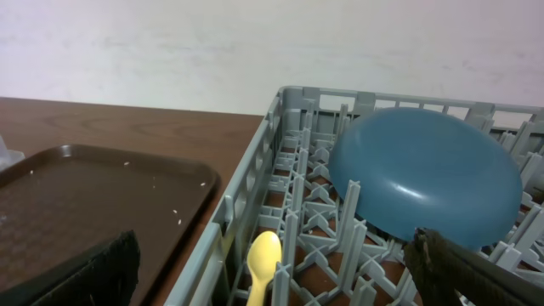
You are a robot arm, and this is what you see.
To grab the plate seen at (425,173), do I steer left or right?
right
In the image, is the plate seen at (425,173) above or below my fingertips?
above
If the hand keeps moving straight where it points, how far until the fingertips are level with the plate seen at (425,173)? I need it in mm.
about 155 millimetres
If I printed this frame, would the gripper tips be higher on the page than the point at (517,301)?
yes
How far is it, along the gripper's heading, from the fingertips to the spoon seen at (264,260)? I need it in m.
about 0.117 metres
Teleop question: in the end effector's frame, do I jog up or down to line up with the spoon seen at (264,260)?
down
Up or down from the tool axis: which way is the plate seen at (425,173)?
down
